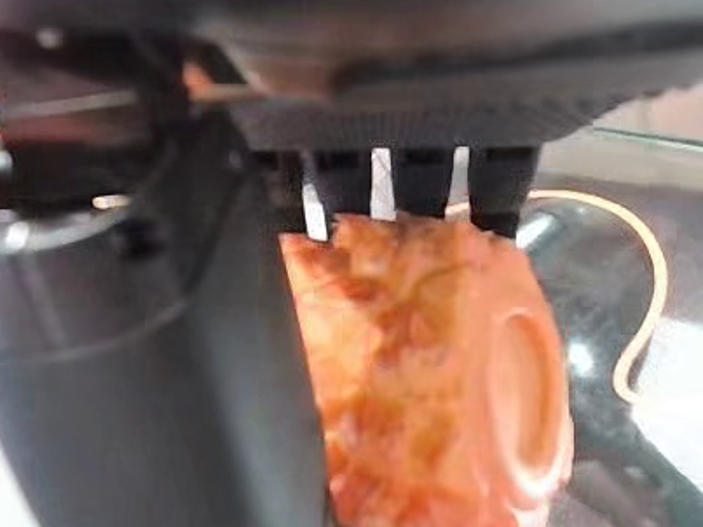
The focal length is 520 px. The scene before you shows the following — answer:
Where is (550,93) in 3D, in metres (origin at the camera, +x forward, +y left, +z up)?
(0.061, -0.023, 0.019)

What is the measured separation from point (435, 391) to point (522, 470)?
24 millimetres

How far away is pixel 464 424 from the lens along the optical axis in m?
0.087

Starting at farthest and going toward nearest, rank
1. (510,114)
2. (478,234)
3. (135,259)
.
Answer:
(478,234) > (510,114) > (135,259)

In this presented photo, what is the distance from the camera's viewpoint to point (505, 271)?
0.100 m

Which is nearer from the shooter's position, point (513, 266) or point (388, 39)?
point (388, 39)

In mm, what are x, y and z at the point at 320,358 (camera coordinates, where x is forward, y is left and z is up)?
(93, 6, -17)

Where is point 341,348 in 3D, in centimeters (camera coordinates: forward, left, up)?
(9.4, 0.2, -1.5)

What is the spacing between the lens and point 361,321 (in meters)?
0.096

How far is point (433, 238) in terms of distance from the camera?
3.96 inches

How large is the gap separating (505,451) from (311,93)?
68 millimetres

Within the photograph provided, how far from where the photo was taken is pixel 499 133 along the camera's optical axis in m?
0.080

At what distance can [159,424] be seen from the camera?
53 mm

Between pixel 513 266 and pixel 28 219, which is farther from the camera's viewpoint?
pixel 513 266

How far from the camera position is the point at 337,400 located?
0.089m

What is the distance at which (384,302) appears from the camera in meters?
0.097

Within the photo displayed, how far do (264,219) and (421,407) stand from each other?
45mm

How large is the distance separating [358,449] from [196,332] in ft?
0.149

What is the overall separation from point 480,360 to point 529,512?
0.030 metres

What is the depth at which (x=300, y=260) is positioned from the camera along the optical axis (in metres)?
0.107

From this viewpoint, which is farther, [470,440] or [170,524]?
[470,440]

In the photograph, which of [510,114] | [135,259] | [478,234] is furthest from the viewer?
[478,234]

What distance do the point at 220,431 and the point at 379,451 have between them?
3.9 centimetres
